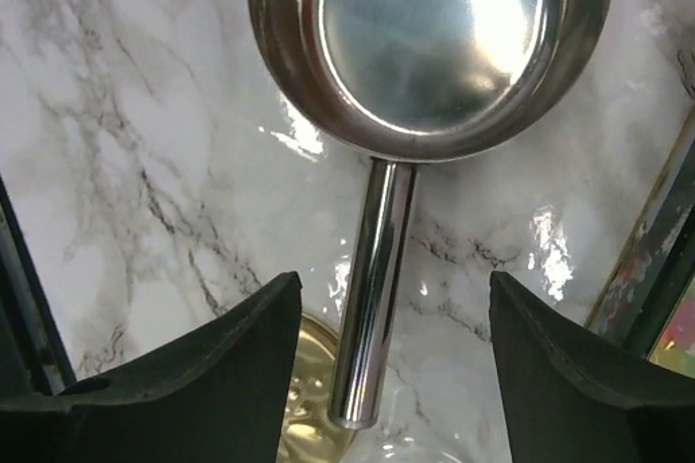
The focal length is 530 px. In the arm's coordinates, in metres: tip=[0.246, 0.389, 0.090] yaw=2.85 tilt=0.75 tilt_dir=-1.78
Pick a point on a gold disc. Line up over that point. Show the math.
Gold disc: pixel (313, 444)
Going straight down, the gripper lands at: (404, 259)
Error right in the image: about -0.045 m
Error up in the image: about -0.091 m
Image right, in the arm's axes = (cos(yaw), sin(yaw)) = (cos(2.85), sin(2.85)) = (-0.958, 0.287)
Image up, in the arm's axes = (-sin(yaw), cos(yaw)) = (-0.287, -0.958)
Move = error right * image right + error up * image up = -0.045 * (-0.958, 0.287) + (-0.091) * (-0.287, -0.958) = (0.069, 0.074) m
Goal = tip + move = (0.246, 0.389) + (0.069, 0.074) = (0.315, 0.463) m
Length of the move = sqrt(0.069^2 + 0.074^2) = 0.101 m
Lined up to begin with (within 0.02 m)? 0.101 >= 0.02, so no
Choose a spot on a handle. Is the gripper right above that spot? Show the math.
Handle: pixel (388, 205)
Going straight down, the gripper lands at: (404, 259)
Error right in the image: about -0.005 m
Error up in the image: about 0.019 m
Image right, in the arm's axes = (cos(yaw), sin(yaw)) = (cos(2.85), sin(2.85)) = (-0.958, 0.287)
Image up, in the arm's axes = (-sin(yaw), cos(yaw)) = (-0.287, -0.958)
Move = error right * image right + error up * image up = -0.005 * (-0.958, 0.287) + 0.019 * (-0.287, -0.958) = (-0.001, -0.020) m
Goal = tip + move = (0.246, 0.389) + (-0.001, -0.020) = (0.245, 0.369) m
Length of the move = sqrt((-0.001)^2 + (-0.020)^2) = 0.02002 m
Lined up (within 0.02 m)? 0.02002 >= 0.02, so no
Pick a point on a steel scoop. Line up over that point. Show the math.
Steel scoop: pixel (427, 18)
Going straight down, the gripper lands at: (404, 259)
Error right in the image: about 0.006 m
Error up in the image: about 0.089 m
Image right, in the arm's axes = (cos(yaw), sin(yaw)) = (cos(2.85), sin(2.85)) = (-0.958, 0.287)
Image up, in the arm's axes = (-sin(yaw), cos(yaw)) = (-0.287, -0.958)
Move = error right * image right + error up * image up = 0.006 * (-0.958, 0.287) + 0.089 * (-0.287, -0.958) = (-0.031, -0.084) m
Goal = tip + move = (0.246, 0.389) + (-0.031, -0.084) = (0.215, 0.305) m
Length of the move = sqrt((-0.031)^2 + (-0.084)^2) = 0.090 m
Lined up to begin with (within 0.02 m)? 0.090 >= 0.02, so no
